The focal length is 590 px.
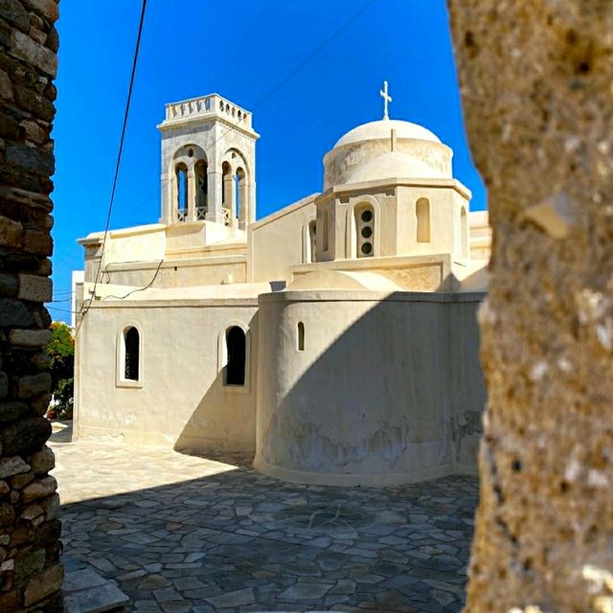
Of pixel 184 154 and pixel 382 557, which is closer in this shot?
pixel 382 557

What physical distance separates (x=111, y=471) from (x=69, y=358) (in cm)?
1414

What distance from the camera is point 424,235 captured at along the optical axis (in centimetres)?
1167

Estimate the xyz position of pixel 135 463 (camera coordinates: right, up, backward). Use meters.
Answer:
(-3.13, -2.87, -10.81)

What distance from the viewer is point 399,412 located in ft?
30.0

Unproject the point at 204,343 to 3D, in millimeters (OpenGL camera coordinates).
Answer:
(-2090, -755, -12094)

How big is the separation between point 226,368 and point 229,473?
105 inches

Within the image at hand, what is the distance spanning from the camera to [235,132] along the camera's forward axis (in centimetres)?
2438

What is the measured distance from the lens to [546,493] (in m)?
0.96

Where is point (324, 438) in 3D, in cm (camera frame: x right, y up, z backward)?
(27, -201, -902)

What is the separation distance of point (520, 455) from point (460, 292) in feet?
30.8

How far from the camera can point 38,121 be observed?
12.7ft

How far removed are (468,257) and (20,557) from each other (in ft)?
34.6

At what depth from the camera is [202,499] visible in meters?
8.19

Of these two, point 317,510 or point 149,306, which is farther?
point 149,306

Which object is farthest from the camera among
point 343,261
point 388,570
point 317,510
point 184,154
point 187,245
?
point 184,154

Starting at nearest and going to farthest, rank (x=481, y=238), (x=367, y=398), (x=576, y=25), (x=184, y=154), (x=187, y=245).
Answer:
1. (x=576, y=25)
2. (x=367, y=398)
3. (x=481, y=238)
4. (x=187, y=245)
5. (x=184, y=154)

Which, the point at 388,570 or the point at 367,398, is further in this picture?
the point at 367,398

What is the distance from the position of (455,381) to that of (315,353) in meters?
2.47

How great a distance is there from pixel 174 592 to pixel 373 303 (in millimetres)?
5374

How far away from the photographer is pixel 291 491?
8.53 m

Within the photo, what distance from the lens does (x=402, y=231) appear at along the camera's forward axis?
37.2 feet

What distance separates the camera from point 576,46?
0.93m
